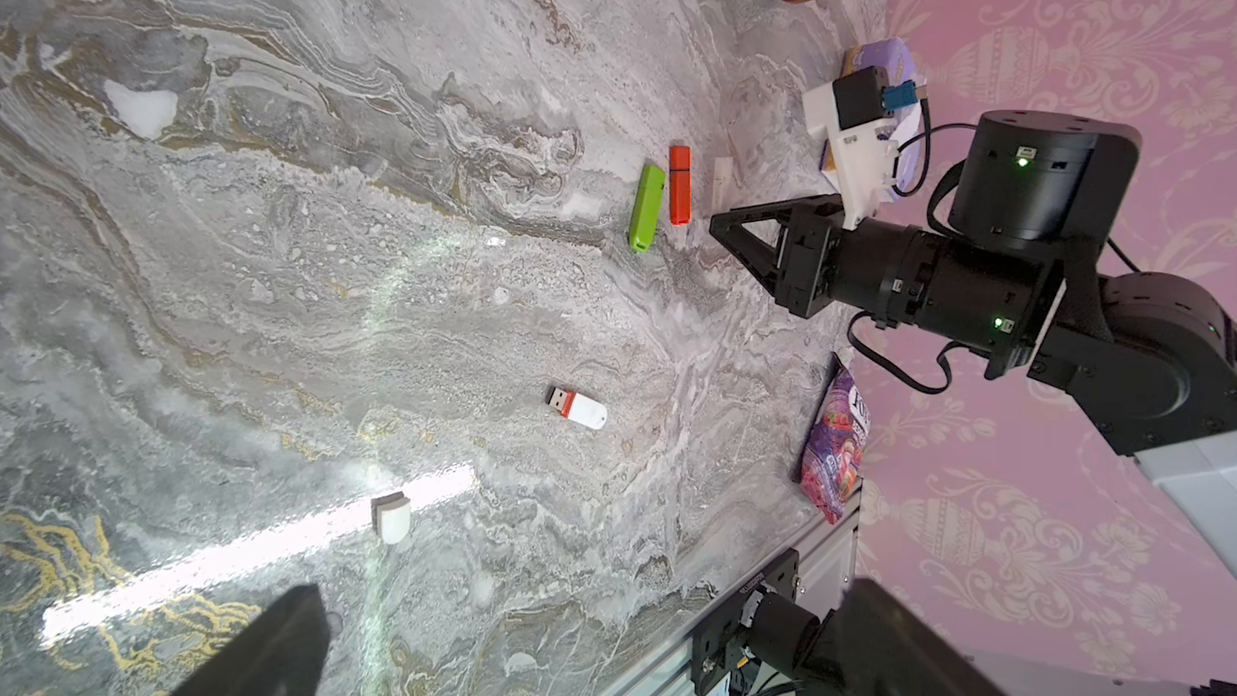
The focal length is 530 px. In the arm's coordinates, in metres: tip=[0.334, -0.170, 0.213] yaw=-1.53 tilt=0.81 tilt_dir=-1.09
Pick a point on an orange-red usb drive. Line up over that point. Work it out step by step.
Orange-red usb drive: at (677, 151)
Going straight down, the gripper lands at: (277, 372)
Error right in the image ≈ 0.277 m
Error up in the image ≈ 0.108 m
Image right, in the arm's axes = (cos(yaw), sin(yaw)) = (cos(-1.53), sin(-1.53)) = (0.041, -0.999)
Image up, in the arm's axes = (-sin(yaw), cos(yaw)) = (0.999, 0.041)
Move = error right × image right + error up × image up = 0.277 × (0.041, -0.999) + 0.108 × (0.999, 0.041) = (0.119, -0.272) m
New position = tip + move = (0.334, -0.170) + (0.119, -0.272) = (0.453, -0.442) m
Length of the move = √(0.119² + (-0.272)²) = 0.297 m
Lined up before the move (within 0.02 m)? 0.297 ≥ 0.02, so no
